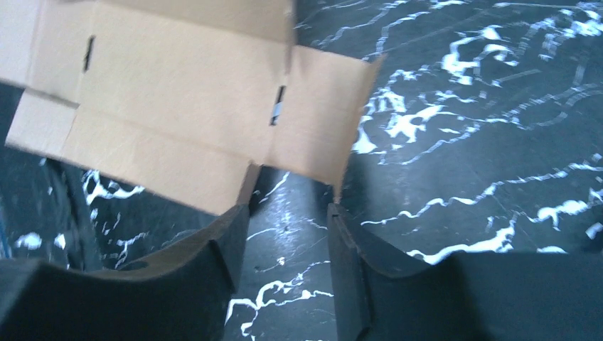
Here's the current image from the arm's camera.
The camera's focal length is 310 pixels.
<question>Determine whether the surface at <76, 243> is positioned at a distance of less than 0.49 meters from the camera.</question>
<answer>yes</answer>
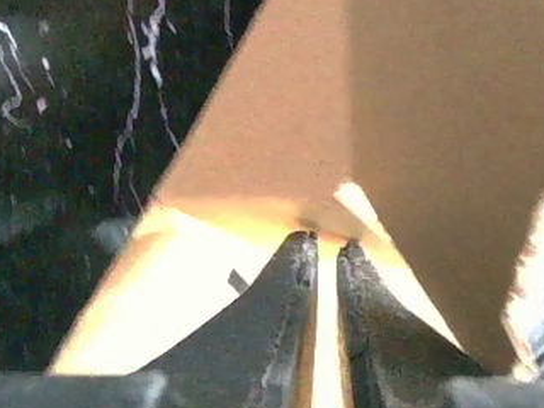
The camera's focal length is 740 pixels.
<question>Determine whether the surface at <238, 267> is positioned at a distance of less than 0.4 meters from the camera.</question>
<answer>yes</answer>
